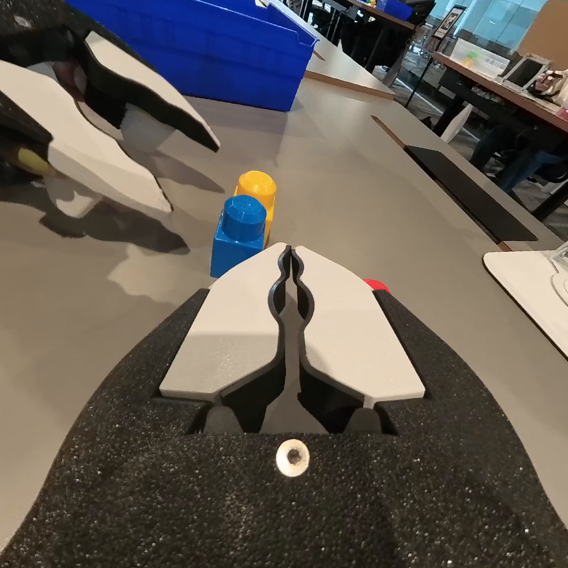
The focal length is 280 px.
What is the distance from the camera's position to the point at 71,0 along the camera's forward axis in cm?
26.3

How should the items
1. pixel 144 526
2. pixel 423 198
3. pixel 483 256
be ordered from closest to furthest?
1. pixel 144 526
2. pixel 483 256
3. pixel 423 198

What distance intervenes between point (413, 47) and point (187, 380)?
6.220 meters

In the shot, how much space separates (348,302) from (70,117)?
154 mm

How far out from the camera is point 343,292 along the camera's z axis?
0.093m

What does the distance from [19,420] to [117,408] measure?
0.107 meters

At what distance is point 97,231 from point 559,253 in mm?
511

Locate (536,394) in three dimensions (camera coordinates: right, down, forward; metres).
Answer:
(0.197, 0.085, 0.213)

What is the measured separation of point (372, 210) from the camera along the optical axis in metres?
0.319

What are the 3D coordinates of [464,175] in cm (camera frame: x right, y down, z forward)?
(33.5, -20.3, 48.3)

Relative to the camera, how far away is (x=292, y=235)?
0.828 feet

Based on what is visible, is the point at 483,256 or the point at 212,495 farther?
the point at 483,256

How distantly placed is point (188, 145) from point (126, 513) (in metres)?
0.326

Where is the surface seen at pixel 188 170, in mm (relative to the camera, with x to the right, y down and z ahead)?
(-93, -114, 270)

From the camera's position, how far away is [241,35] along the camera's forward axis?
0.324 m

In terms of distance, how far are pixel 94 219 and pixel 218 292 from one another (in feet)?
0.548

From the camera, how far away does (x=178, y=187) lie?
9.83 inches

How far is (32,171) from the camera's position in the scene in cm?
13.6

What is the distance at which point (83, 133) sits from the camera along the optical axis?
13.1cm

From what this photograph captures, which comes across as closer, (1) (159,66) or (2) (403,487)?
(2) (403,487)

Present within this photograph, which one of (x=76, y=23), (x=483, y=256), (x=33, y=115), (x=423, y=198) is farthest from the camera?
(x=423, y=198)

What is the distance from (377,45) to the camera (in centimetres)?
255.4

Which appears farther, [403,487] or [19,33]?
[19,33]
